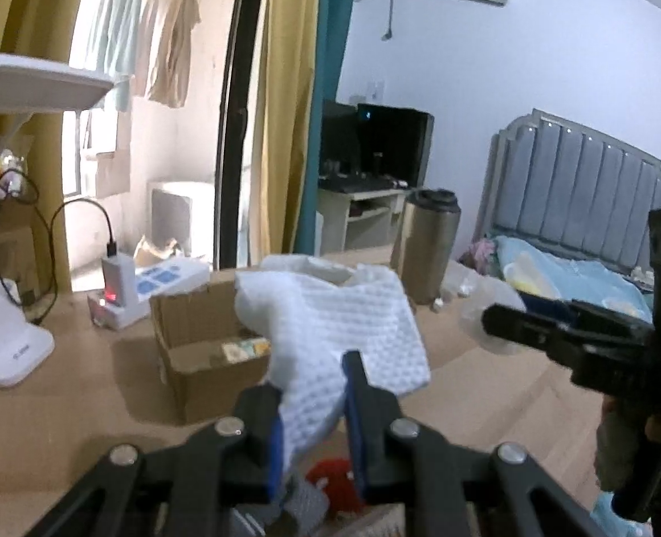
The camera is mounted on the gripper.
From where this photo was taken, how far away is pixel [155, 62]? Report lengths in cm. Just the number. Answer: 134.1
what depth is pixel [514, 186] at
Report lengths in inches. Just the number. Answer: 77.6
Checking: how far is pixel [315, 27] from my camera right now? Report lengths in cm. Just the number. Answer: 98.6
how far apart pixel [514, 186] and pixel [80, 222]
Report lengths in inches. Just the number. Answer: 112.7
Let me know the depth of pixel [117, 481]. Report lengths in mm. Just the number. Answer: 53
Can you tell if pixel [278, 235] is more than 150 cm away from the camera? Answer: nope
